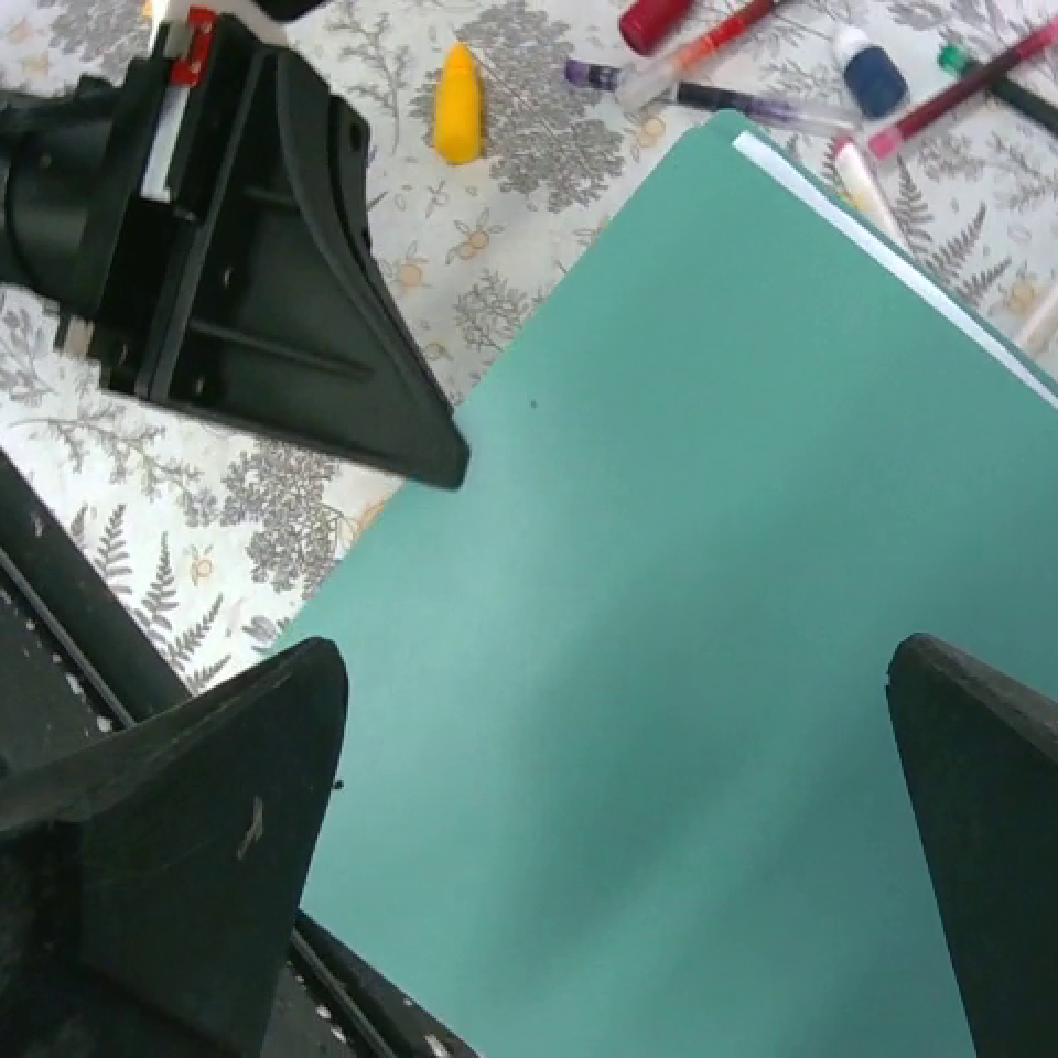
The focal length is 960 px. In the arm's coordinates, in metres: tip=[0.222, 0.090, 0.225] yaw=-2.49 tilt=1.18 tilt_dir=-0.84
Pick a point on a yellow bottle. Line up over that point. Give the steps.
Yellow bottle: at (459, 89)
Where the gripper would land: (698, 727)
Gap right in the image ≈ -0.116 m
Gap up in the image ≈ 0.305 m
Image right, in the arm's axes = (cos(yaw), sin(yaw)) = (cos(-2.49), sin(-2.49)) = (-0.795, -0.606)
Image up, in the arm's axes = (-sin(yaw), cos(yaw)) = (0.606, -0.795)
Move = gap right × image right + gap up × image up = -0.116 × (-0.795, -0.606) + 0.305 × (0.606, -0.795) = (0.277, -0.172) m
Target = tip + move = (0.222, 0.090) + (0.277, -0.172) = (0.499, -0.082) m
Length of the move = √(0.277² + (-0.172)²) = 0.326 m
Already lined up (within 0.02 m)? 0.326 ≥ 0.02, so no
